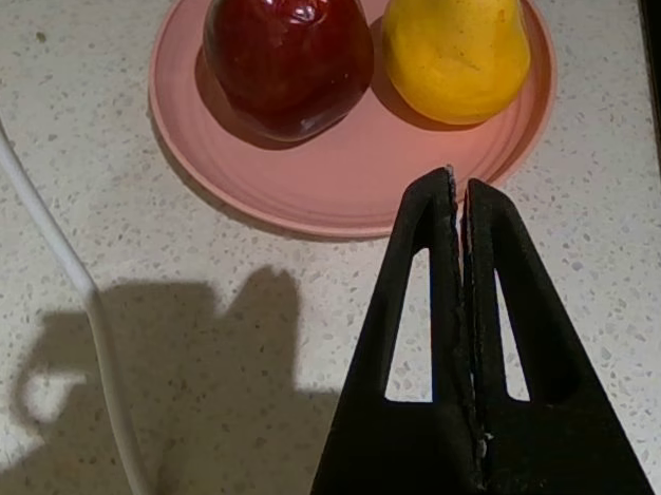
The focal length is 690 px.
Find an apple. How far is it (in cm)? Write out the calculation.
Position in the image: (285, 25)
Endpoints: (215, 76), (358, 1)
Apparent span = √((358 - 215)² + (76 - 1)²) = 161 px
Physical span ≈ 6.7 cm
Depth = focal length × physical span / apparent span = 690 × 6.7 / 161 = 28.7 cm
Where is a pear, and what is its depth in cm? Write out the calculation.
Position in the image: (454, 39)
Endpoints: (383, 34), (524, 30)
Apparent span = √((524 - 383)² + (34 - 30)²) = 141 px
Physical span ≈ 6.3 cm
Depth = focal length × physical span / apparent span = 690 × 6.3 / 141 = 30.8 cm
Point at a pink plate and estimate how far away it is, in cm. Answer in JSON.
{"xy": [319, 187], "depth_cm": 32.4}
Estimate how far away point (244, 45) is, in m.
0.28
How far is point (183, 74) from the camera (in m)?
0.34
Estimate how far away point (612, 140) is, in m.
0.35
